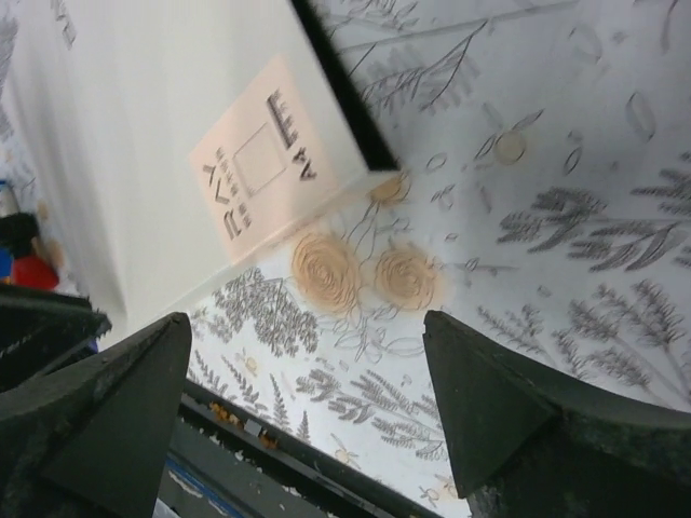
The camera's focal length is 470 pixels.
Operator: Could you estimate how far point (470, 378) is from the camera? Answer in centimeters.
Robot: 10.9
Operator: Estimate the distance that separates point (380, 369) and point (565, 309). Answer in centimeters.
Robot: 8.5
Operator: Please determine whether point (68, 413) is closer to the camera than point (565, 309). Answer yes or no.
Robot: Yes
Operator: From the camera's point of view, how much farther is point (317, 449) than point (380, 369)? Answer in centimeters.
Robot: 4.6
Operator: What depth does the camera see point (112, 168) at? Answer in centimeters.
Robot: 28.0
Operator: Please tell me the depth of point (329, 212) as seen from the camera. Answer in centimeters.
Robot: 19.7
